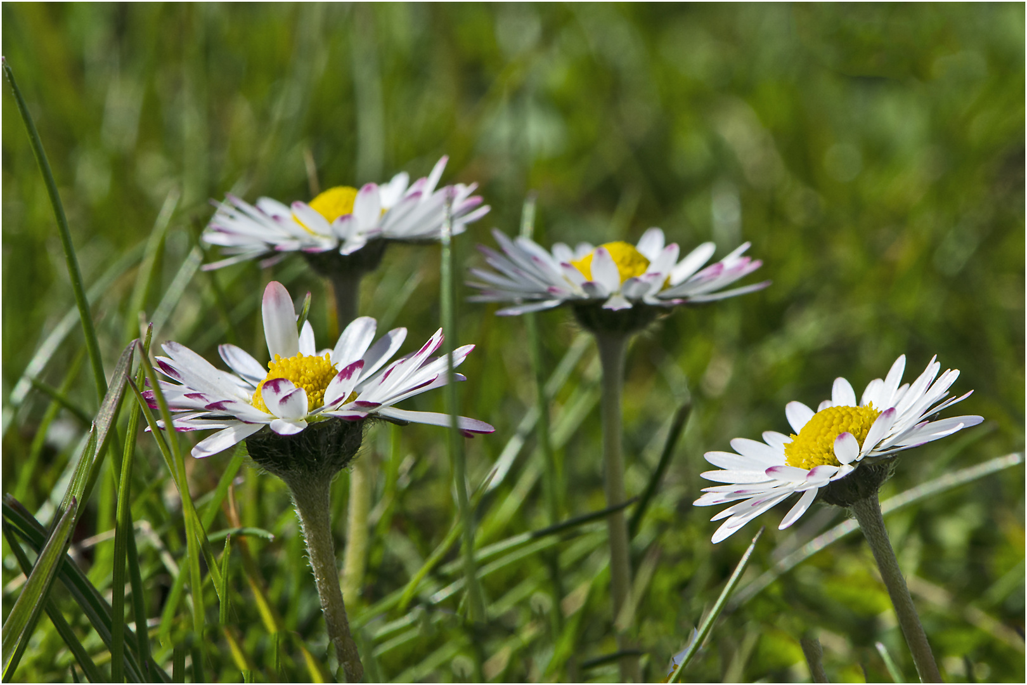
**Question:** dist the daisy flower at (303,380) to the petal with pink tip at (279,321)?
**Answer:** ~0.8 centimeters

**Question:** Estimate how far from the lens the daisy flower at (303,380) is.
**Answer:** ~9.2 centimeters

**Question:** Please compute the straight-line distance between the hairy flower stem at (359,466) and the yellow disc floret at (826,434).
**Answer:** ~4.3 centimeters

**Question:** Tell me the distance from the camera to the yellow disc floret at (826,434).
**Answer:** ~9.2 centimeters

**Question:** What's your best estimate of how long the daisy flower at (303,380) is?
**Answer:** ~2.2 centimeters

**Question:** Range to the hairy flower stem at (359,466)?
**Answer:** ~11.8 centimeters

